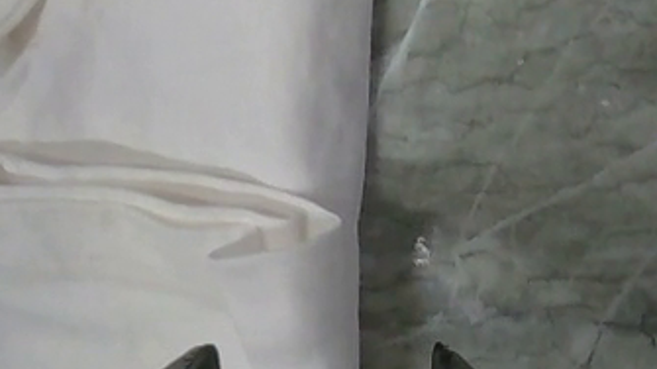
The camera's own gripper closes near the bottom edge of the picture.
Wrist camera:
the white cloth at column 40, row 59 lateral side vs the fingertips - left
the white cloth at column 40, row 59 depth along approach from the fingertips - 3.7 inches
